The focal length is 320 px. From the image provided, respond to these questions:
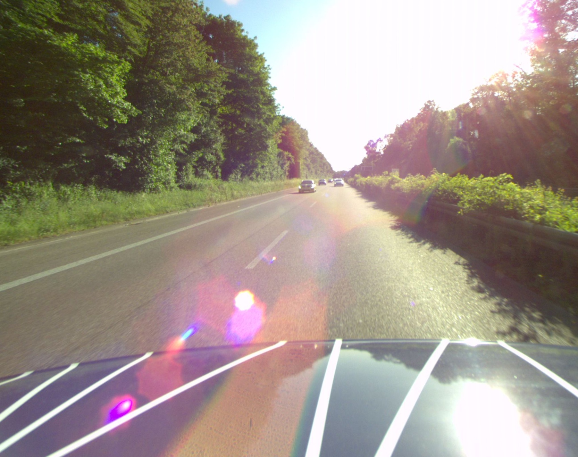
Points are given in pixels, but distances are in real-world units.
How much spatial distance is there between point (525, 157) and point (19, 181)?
1535 inches

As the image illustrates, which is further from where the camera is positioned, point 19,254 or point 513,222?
point 19,254

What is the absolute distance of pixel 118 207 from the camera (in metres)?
16.2

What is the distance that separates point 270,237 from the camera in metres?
9.52

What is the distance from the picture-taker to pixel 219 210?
1851 centimetres

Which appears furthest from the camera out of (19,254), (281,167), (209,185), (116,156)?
(281,167)

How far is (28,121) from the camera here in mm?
13623

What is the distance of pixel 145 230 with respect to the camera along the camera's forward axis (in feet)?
40.0

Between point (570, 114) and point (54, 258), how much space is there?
35999mm

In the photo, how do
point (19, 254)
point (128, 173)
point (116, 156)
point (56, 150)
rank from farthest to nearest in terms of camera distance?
point (128, 173) > point (116, 156) > point (56, 150) > point (19, 254)

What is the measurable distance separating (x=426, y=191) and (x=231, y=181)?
28265mm

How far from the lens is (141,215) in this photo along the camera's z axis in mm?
14794

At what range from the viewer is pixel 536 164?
2773 cm

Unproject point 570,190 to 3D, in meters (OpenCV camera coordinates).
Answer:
(20.74, -2.63, 20.08)

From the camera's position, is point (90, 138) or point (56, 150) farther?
point (90, 138)

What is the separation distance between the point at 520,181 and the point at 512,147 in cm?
375

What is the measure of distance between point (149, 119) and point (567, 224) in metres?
20.5

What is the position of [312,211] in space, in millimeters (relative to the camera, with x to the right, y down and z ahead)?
(1336, -891, 16007)

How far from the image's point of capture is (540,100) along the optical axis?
3218 centimetres

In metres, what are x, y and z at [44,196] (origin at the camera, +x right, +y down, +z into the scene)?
(-9.16, -1.39, 13.82)

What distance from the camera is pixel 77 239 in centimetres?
1130

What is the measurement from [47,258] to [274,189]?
106 feet

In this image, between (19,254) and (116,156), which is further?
(116,156)
